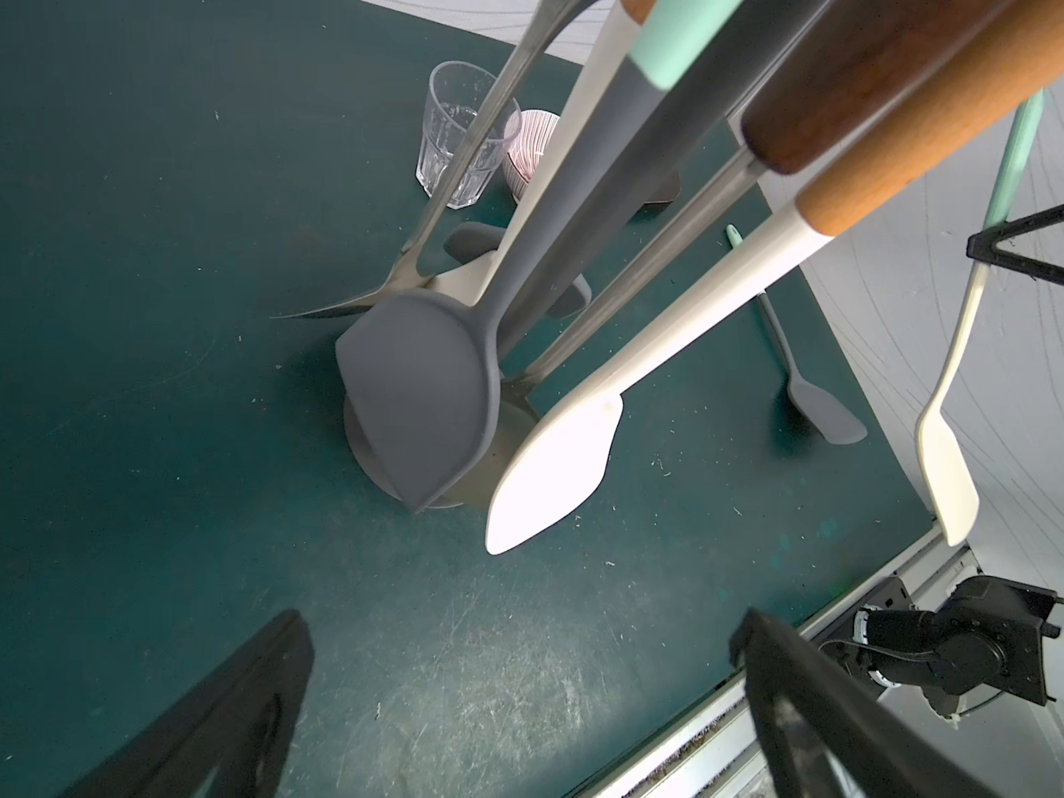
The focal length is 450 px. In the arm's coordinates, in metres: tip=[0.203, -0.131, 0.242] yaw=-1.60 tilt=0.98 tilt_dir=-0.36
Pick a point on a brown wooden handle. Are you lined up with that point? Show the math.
Brown wooden handle: at (1045, 34)
Going straight down, the gripper lands at: (368, 619)
Offset right in the image ~ 0.044 m
Offset up in the image ~ 0.080 m
Image right, in the arm's axes = (cos(yaw), sin(yaw)) = (cos(-1.60), sin(-1.60)) = (-0.029, -1.000)
Image up, in the arm's axes = (-sin(yaw), cos(yaw)) = (1.000, -0.029)
Move = offset right * image right + offset up * image up = 0.044 * (-0.029, -1.000) + 0.080 * (1.000, -0.029) = (0.079, -0.046) m
New position = tip + move = (0.203, -0.131) + (0.079, -0.046) = (0.282, -0.177) m
Length of the move = sqrt(0.079**2 + (-0.046)**2) = 0.091 m
Lined up (within 0.02 m)? 0.091 >= 0.02, so no
